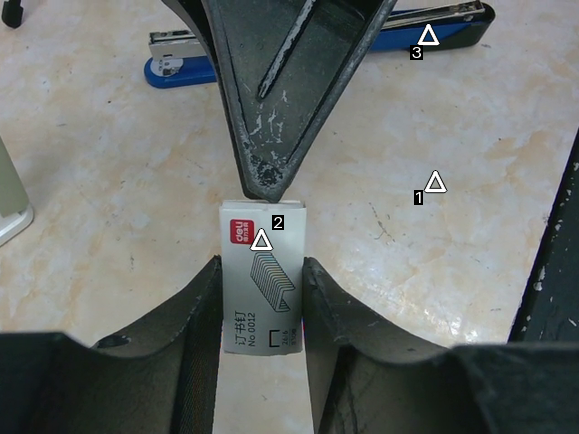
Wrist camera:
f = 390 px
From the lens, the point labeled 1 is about 28.6cm away.
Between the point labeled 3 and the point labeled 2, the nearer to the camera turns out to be the point labeled 2.
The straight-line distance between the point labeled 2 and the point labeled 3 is 27.7cm.
